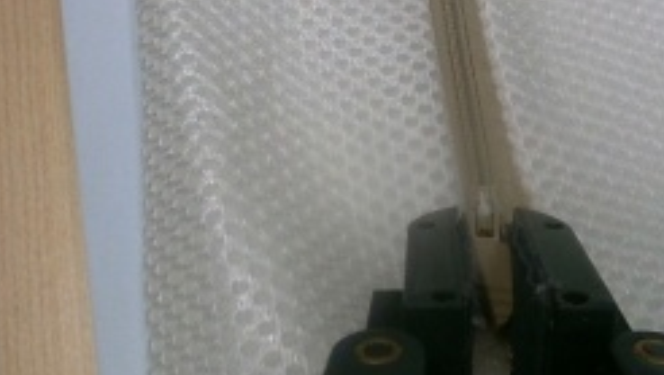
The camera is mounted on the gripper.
**Which is further into the scene, point [516, 209] or the zipper at pixel [457, 49]?**
the zipper at pixel [457, 49]

**How far from the camera would you say point [85, 130] is?**
13.5 cm

**Which of the two, point [516, 60] or point [506, 327], is further from the camera?**
point [516, 60]

**How big is the depth gap between point [338, 141] and point [557, 279]?**
5.8 cm

